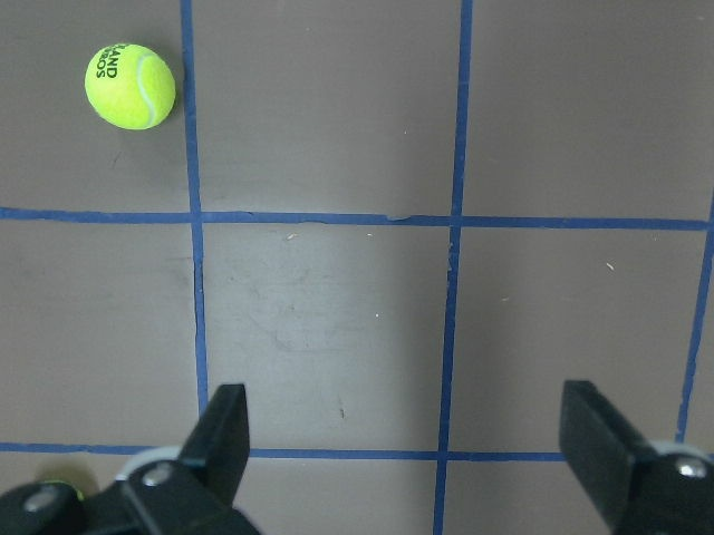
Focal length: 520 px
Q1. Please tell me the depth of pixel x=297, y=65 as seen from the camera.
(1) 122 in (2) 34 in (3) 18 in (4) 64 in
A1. (3)

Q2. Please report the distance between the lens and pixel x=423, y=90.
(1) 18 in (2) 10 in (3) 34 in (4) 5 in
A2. (1)

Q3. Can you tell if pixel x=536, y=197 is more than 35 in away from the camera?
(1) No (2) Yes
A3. (1)

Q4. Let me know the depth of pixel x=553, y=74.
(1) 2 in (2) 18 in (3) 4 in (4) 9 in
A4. (2)

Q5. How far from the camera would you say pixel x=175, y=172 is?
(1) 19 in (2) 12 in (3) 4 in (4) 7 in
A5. (1)

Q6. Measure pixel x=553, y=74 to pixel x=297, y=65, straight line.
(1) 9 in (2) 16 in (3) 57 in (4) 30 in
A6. (1)

